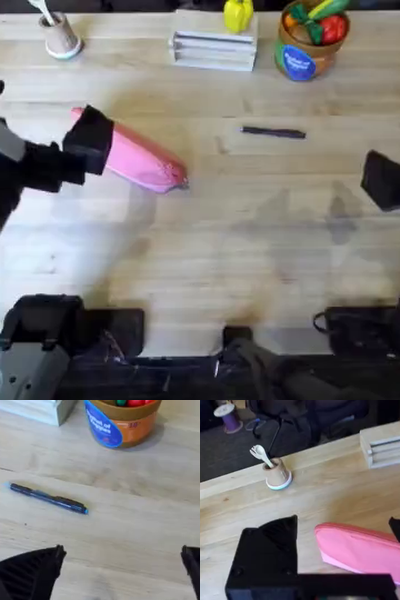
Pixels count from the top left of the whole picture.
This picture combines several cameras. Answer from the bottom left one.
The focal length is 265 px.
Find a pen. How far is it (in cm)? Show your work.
Location: (48, 498)
Edges: (10, 485), (87, 510)
Size in pixels = √((87 - 10)² + (510 - 485)²) = 81 px
Actual size ≈ 12.9 cm
Depth = focal length × actual size / size in pixels = 265 × 12.9 / 81 = 42.2 cm
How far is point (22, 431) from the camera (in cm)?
47.6
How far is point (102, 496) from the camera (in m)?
0.436
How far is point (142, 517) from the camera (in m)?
0.426
